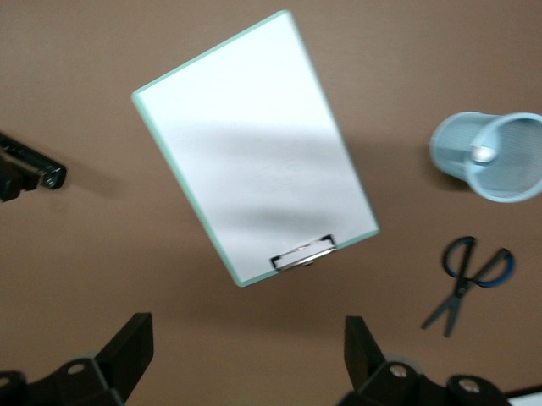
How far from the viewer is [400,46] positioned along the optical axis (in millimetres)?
389

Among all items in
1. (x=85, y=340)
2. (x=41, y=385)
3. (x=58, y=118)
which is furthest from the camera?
(x=85, y=340)

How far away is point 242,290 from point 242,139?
226 mm

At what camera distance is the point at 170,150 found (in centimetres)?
44.0

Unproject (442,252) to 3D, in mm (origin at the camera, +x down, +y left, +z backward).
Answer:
(68, -239, -460)

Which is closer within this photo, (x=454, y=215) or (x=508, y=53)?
(x=508, y=53)

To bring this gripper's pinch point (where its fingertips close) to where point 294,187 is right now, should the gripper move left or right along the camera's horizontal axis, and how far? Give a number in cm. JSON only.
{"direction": "right", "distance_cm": 3.9}

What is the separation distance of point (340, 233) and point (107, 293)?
37.2 centimetres

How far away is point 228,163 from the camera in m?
0.440

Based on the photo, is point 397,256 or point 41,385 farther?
point 397,256

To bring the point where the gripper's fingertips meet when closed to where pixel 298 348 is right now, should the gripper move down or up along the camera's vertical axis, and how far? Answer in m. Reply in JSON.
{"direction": "down", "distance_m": 0.169}

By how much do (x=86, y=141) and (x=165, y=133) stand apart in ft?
0.370

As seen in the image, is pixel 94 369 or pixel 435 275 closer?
pixel 94 369

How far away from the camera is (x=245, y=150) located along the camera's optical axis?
0.433 m

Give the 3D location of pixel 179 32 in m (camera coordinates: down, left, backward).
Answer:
(-0.211, 0.114, -0.399)

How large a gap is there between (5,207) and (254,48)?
429 mm

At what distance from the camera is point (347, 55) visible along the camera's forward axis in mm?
395

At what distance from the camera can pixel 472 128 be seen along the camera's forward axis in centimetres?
34.4

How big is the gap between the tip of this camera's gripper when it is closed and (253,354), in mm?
409

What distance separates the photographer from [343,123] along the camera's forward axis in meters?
0.419

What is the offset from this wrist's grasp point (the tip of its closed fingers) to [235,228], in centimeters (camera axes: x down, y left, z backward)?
(-2.5, 4.2, -30.2)

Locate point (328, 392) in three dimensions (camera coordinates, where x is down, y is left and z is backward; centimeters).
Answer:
(31.5, -9.2, -54.2)

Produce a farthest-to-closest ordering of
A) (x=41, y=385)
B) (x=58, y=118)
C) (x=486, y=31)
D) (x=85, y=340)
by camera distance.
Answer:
(x=85, y=340) → (x=58, y=118) → (x=486, y=31) → (x=41, y=385)

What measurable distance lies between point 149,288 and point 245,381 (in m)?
0.224

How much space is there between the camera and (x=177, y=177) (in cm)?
45.0

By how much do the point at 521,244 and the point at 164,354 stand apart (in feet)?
1.855

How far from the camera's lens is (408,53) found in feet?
1.282
